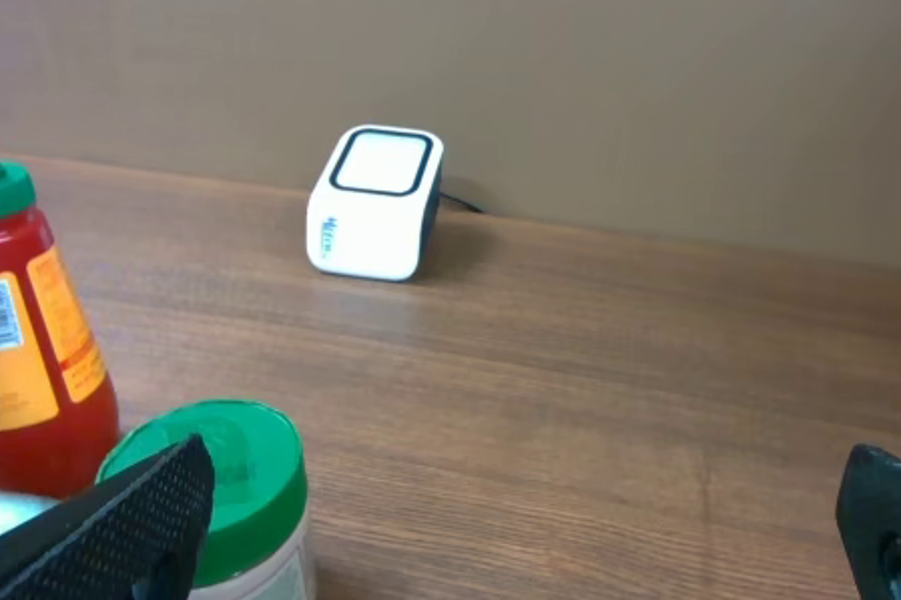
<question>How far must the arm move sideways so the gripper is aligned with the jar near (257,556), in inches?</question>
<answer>3.3 inches left</answer>
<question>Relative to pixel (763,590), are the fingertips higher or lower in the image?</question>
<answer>higher</answer>
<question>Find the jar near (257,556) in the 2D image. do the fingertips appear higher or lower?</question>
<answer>higher</answer>
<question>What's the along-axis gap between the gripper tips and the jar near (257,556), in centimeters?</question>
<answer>7.1 centimeters</answer>
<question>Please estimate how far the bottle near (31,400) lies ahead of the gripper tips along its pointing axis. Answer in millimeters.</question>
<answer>146 millimeters</answer>
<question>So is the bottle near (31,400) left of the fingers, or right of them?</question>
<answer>left</answer>
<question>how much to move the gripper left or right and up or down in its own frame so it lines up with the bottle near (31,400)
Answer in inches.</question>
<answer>8.3 inches left, 4.1 inches down</answer>
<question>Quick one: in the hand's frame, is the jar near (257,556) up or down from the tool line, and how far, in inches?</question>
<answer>4.1 inches down</answer>
